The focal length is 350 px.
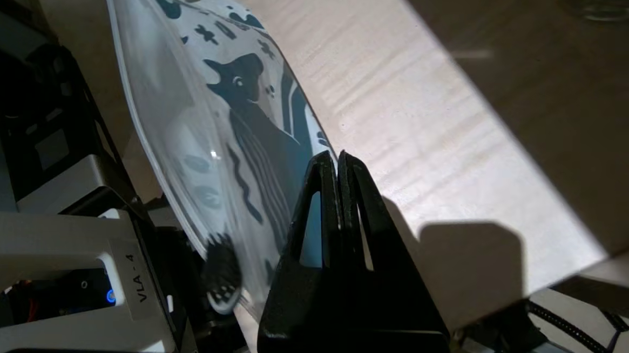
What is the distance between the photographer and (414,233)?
199mm

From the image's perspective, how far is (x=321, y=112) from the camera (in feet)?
0.747

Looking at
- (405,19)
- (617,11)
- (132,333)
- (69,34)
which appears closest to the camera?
(617,11)

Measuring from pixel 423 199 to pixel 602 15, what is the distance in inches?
5.19

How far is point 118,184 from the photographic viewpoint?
0.468 meters

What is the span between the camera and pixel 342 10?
9.33 inches

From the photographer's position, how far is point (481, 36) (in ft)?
0.680

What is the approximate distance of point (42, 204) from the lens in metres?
0.462

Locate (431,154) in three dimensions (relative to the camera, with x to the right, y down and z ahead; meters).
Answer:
(0.067, -0.013, 0.204)

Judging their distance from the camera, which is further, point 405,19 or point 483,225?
point 405,19

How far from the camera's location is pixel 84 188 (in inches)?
17.74

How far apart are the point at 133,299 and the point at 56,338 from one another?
0.104 meters

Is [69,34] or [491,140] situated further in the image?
[69,34]

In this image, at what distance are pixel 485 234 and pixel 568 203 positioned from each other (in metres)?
0.043

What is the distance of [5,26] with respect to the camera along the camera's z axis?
49.61 inches

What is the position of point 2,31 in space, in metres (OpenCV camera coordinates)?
(-1.149, -0.534, 1.238)

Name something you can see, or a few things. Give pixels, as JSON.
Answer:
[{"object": "bag", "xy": [218, 140]}]

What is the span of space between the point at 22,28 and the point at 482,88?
1.779 metres
